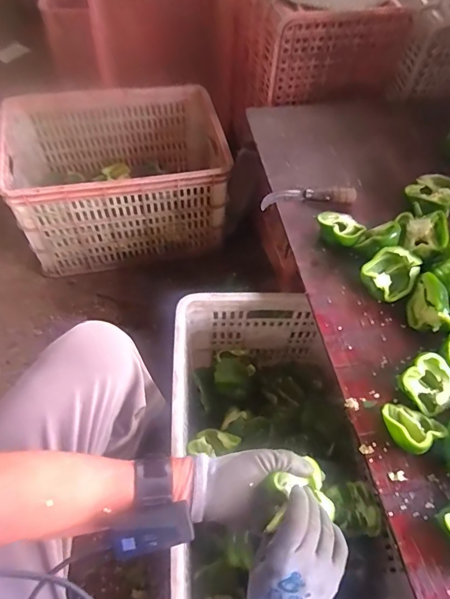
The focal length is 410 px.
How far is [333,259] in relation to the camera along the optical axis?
2.493ft

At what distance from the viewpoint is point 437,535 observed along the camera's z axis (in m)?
0.488

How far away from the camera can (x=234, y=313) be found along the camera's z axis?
81.6 centimetres

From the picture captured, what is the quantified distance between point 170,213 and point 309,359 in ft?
1.800

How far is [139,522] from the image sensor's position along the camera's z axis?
353 mm

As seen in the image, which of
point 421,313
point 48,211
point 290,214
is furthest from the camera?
point 48,211

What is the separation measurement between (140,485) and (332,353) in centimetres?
36.1

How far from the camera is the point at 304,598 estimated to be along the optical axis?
13.63 inches

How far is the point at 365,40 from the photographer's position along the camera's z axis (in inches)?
45.49

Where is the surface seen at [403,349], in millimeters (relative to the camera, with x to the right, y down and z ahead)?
(287, 81, 638)

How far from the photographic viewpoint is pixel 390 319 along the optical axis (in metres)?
0.675

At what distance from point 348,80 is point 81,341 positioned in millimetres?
1159

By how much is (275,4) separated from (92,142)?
2.556 feet

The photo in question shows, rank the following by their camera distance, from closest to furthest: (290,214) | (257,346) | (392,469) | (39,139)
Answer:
(392,469), (290,214), (257,346), (39,139)

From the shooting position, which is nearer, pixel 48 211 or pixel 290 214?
pixel 290 214

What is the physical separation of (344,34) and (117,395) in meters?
1.151

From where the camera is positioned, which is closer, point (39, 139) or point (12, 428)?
point (12, 428)

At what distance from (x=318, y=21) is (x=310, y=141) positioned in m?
0.380

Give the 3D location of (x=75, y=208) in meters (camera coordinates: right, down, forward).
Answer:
(-0.388, -0.234, 1.092)

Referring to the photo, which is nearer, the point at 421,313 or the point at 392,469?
the point at 392,469

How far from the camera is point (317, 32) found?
3.696 ft

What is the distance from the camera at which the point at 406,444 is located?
0.520 meters

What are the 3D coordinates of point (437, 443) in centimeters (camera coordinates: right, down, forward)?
(29.4, 19.9, 54.0)
